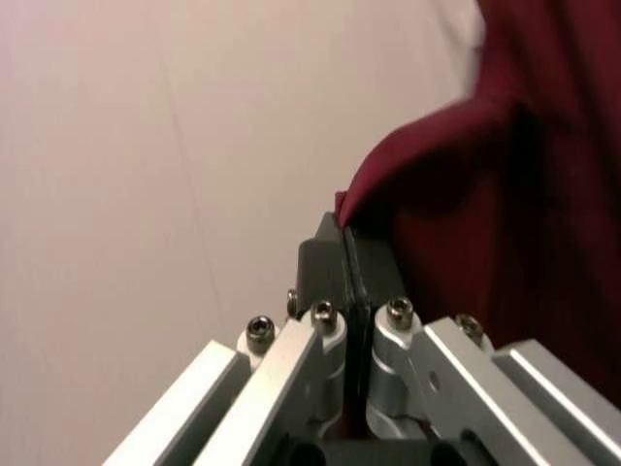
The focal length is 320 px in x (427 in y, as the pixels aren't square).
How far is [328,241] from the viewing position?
134 millimetres

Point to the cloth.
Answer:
(485, 193)

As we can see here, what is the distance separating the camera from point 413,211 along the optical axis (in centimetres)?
13.9

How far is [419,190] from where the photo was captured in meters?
0.14

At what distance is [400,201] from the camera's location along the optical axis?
0.453 ft

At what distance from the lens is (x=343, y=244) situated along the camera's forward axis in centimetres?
13.4

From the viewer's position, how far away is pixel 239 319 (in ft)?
1.79
